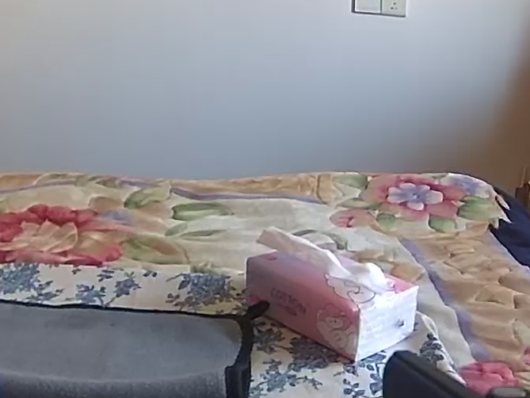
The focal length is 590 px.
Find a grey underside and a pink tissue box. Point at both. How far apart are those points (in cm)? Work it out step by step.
Grey underside: pixel (103, 362), depth ~ 49.9 cm
Pink tissue box: pixel (345, 315), depth ~ 50.9 cm
Gap in the image plane ~ 21.9 cm
Depth gap = 50.9 - 49.9 = 1.0 cm
Total distance = sqrt(gap in the image plane**2 + depth gap**2) = sqrt(21.9**2 + 1.0**2) = 21.9 cm
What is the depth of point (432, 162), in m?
1.831
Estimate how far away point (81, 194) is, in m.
1.067
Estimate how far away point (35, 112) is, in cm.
190.8
